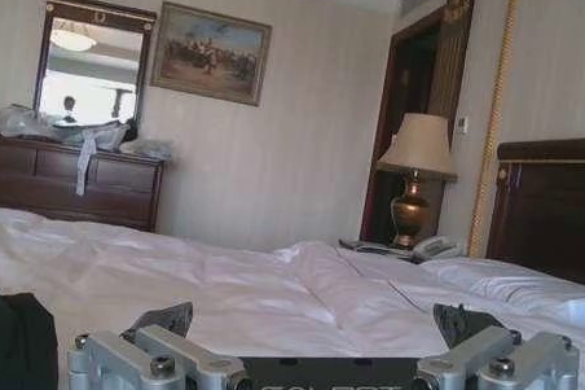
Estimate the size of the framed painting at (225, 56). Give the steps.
Physical span ≈ 79.5 cm
Endpoints: (157, 43), (264, 64)
Span in the image = √((264 - 157)² + (64 - 43)²) = 109 px
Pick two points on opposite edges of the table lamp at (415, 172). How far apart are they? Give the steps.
Physical span ≈ 60.1 cm
Endpoints: (407, 114), (423, 225)
Span in the image = √((423 - 407)² + (225 - 114)²) = 112 px
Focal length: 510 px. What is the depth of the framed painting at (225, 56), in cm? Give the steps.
Depth = focal length × physical span / span in the image = 510 × 79.5 / 109 = 372.0 cm
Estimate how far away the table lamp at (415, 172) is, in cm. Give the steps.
Depth = focal length × physical span / span in the image = 510 × 60.1 / 112 = 273.7 cm
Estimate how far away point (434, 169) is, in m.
2.577
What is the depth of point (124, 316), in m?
0.879
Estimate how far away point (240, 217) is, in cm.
390.4
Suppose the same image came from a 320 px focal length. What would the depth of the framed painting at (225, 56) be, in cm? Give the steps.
Depth = focal length × physical span / span in the image = 320 × 79.5 / 109 = 233.4 cm
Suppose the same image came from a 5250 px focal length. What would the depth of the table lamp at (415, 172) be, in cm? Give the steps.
Depth = focal length × physical span / span in the image = 5250 × 60.1 / 112 = 2817.2 cm
